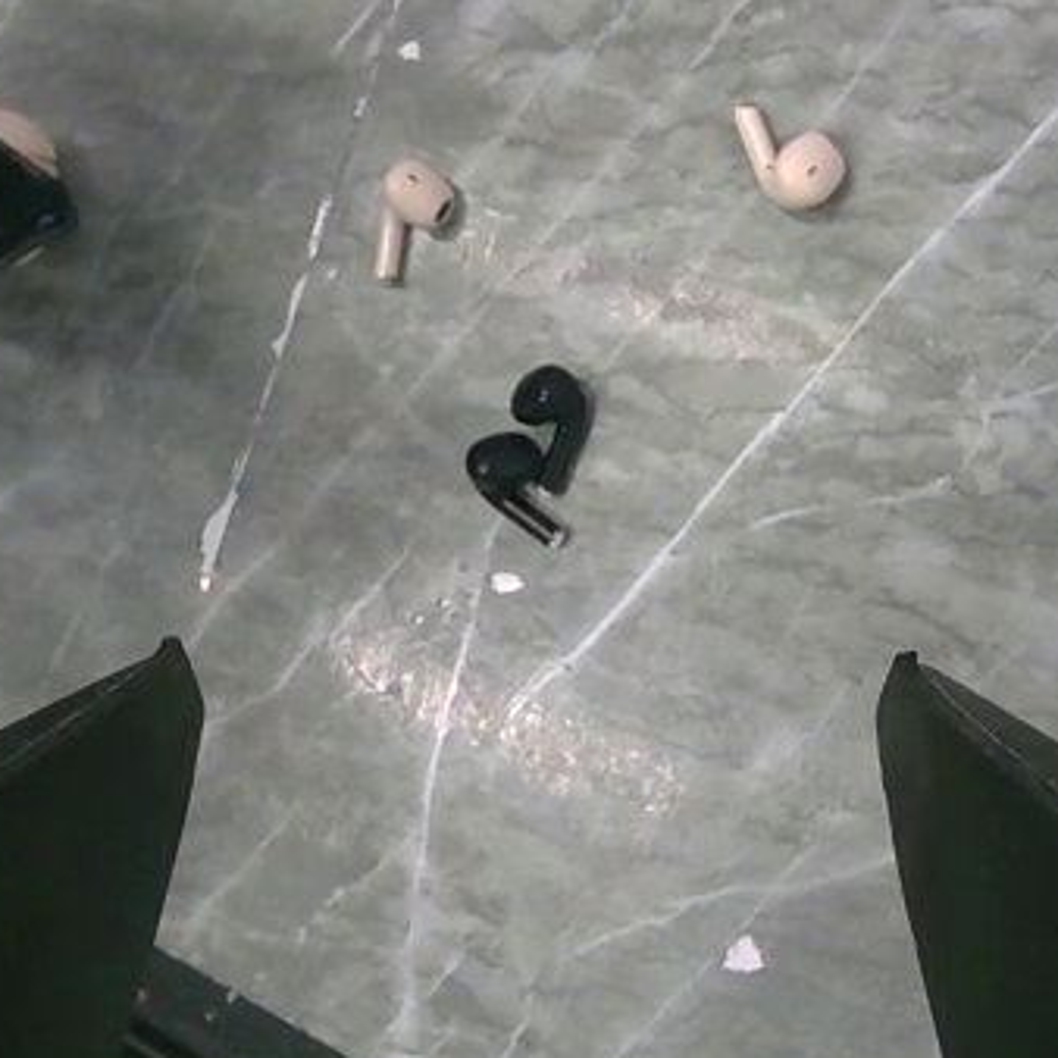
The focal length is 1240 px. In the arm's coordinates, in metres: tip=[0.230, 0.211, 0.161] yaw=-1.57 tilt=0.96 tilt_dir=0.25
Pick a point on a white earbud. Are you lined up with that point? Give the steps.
White earbud: pixel (799, 176)
Spot straight below the gripper: (780, 643)
Offset right in the image ≈ 0.008 m
Offset up in the image ≈ 0.107 m
Image right, in the arm's axes = (cos(yaw), sin(yaw)) = (cos(-1.57), sin(-1.57)) = (0.001, -1.000)
Image up, in the arm's axes = (-sin(yaw), cos(yaw)) = (1.000, 0.001)
Move = offset right × image right + offset up × image up = 0.008 × (0.001, -1.000) + 0.107 × (1.000, 0.001) = (0.107, -0.008) m
New position = tip + move = (0.230, 0.211) + (0.107, -0.008) = (0.337, 0.203) m
Distance to move = √(0.107² + (-0.008)²) = 0.107 m
Lined up (within 0.02 m)? 0.107 ≥ 0.02, so no
